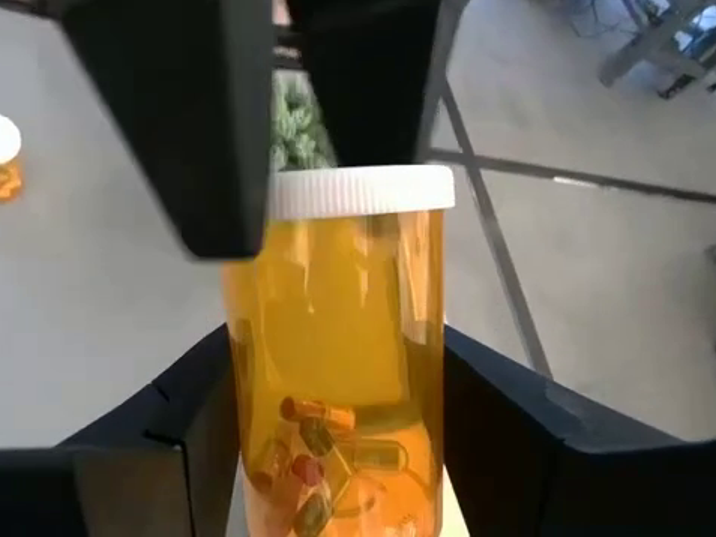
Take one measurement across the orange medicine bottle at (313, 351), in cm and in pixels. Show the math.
Actual size ~ 3.7 cm
Edge pixels: (231, 351), (443, 351)
Size in the image = 443 - 231 = 212 px
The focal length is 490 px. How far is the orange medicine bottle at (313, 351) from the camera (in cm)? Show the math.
Distance from the camera = focal length * actual size / size in the image = 490 * 3.7 / 212 = 8.6 cm
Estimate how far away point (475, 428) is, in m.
0.080
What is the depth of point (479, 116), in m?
2.209
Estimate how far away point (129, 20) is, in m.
0.062
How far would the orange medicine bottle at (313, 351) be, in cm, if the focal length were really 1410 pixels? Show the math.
Distance from the camera = focal length * actual size / size in the image = 1410 * 3.7 / 212 = 24.6 cm
